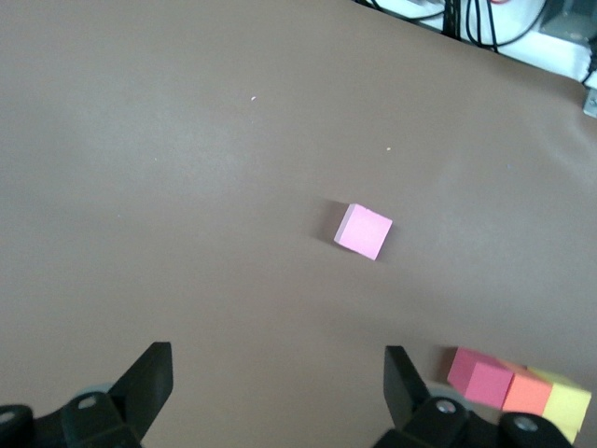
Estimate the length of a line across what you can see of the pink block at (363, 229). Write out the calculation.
Real size ≈ 6.0 cm
Edges: (354, 250), (371, 212)
Apparent size = sqrt((371 - 354)^2 + (250 - 212)^2) = 42 px
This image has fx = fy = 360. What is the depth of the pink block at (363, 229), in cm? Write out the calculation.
Depth = focal length * real size / apparent size = 360 * 6.0 / 42 = 51.4 cm
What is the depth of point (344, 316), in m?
0.59
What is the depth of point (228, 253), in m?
0.58
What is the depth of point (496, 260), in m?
0.59
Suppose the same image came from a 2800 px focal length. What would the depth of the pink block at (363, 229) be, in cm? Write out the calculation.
Depth = focal length * real size / apparent size = 2800 * 6.0 / 42 = 400.0 cm
